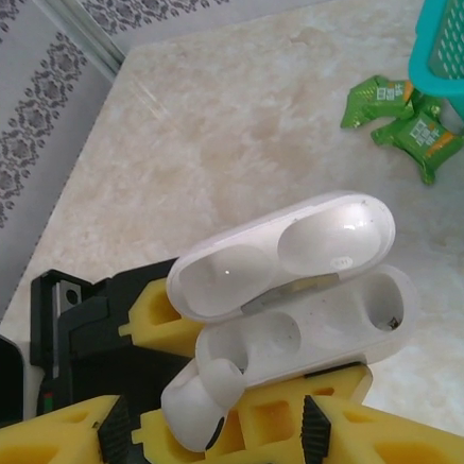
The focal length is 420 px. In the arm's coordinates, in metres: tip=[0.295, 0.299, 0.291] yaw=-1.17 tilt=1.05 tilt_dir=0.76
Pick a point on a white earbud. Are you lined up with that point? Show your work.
White earbud: pixel (193, 397)
Spot straight below the gripper: (236, 420)
Gap right in the picture ≈ -0.007 m
Gap up in the picture ≈ 0.005 m
Picture right, in the arm's axes = (cos(yaw), sin(yaw)) = (cos(-1.17), sin(-1.17)) = (0.390, -0.921)
Picture up, in the arm's axes = (-sin(yaw), cos(yaw)) = (0.921, 0.390)
Move = gap right * picture right + gap up * picture up = -0.007 * (0.390, -0.921) + 0.005 * (0.921, 0.390) = (0.002, 0.008) m
Goal = tip + move = (0.295, 0.299) + (0.002, 0.008) = (0.297, 0.307) m
Length of the move = sqrt(0.002^2 + 0.008^2) = 0.008 m
Lined up (within 0.02 m)? 0.008 < 0.02, so yes
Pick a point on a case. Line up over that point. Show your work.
Case: pixel (325, 319)
Spot straight below the gripper: (236, 420)
Gap right in the picture ≈ 0.023 m
Gap up in the picture ≈ 0.025 m
Picture right, in the arm's axes = (cos(yaw), sin(yaw)) = (cos(-1.17), sin(-1.17)) = (0.390, -0.921)
Picture up, in the arm's axes = (-sin(yaw), cos(yaw)) = (0.921, 0.390)
Move = gap right * picture right + gap up * picture up = 0.023 * (0.390, -0.921) + 0.025 * (0.921, 0.390) = (0.032, -0.011) m
Goal = tip + move = (0.295, 0.299) + (0.032, -0.011) = (0.327, 0.288) m
Length of the move = sqrt(0.032^2 + (-0.011)^2) = 0.034 m
Lined up before moving (within 0.02 m)? 0.034 >= 0.02, so no
